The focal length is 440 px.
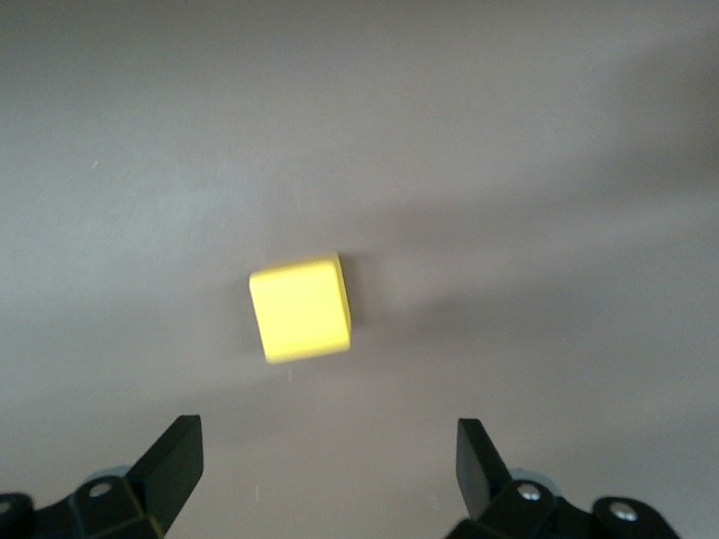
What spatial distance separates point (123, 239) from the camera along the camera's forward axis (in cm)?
28.5

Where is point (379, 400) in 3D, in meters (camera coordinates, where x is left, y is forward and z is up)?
(-0.012, 0.306, -0.091)

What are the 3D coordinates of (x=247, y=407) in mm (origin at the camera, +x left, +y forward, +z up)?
(81, 305, -96)

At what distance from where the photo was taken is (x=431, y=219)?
28.6 cm

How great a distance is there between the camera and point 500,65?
10.68 inches

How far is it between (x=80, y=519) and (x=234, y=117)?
0.773 feet

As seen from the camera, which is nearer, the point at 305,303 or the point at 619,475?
the point at 305,303

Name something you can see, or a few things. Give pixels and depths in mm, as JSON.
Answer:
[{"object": "yellow block", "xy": [299, 309], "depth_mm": 243}]

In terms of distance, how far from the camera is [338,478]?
0.32 metres

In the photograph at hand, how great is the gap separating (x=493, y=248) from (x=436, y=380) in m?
0.10

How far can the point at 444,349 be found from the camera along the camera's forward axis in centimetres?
30.0

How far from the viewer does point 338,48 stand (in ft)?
0.88

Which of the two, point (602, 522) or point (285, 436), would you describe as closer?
point (602, 522)

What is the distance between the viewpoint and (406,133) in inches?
10.90

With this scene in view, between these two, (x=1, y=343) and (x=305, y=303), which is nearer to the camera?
(x=305, y=303)

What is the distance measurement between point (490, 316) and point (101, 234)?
0.871 ft

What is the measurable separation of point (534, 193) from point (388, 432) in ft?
0.63

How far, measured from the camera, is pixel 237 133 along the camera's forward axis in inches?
10.86
